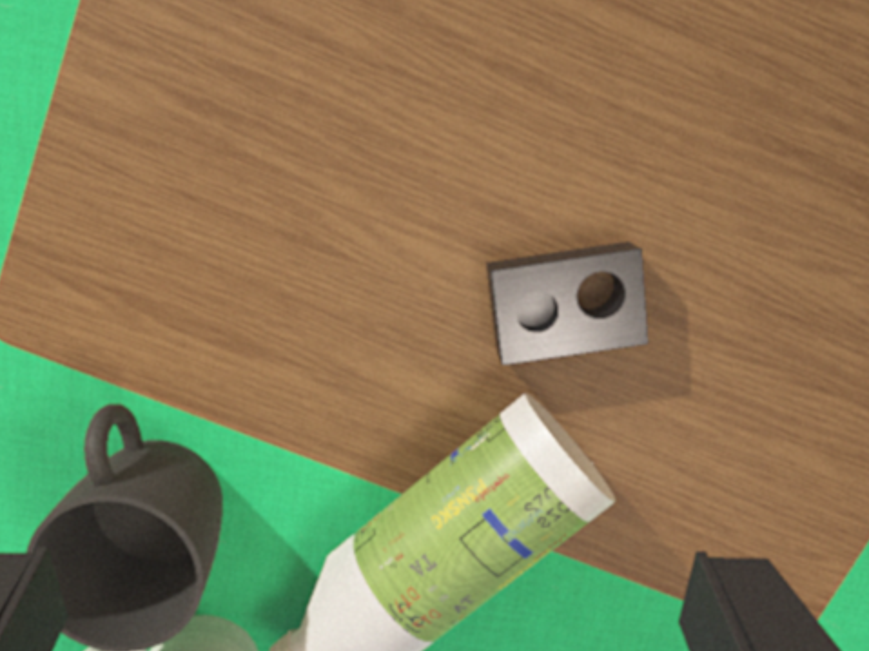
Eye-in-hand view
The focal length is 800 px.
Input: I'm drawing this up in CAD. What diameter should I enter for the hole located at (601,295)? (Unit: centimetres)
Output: 2 cm
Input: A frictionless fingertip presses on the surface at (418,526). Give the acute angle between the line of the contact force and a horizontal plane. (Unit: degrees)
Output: 38°
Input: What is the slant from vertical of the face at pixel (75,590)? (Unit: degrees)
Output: 2°
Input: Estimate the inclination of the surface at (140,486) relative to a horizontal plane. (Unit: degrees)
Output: 89°
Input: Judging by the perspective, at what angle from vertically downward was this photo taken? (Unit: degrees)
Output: 15°
